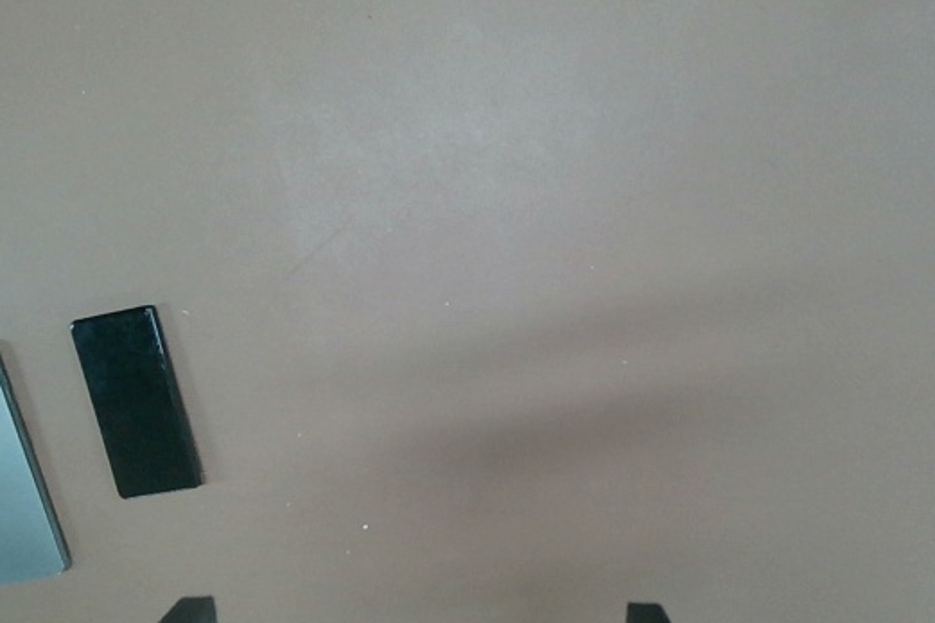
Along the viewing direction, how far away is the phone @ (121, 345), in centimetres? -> 56.8 centimetres.
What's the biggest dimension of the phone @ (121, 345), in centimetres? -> 15.6 centimetres.
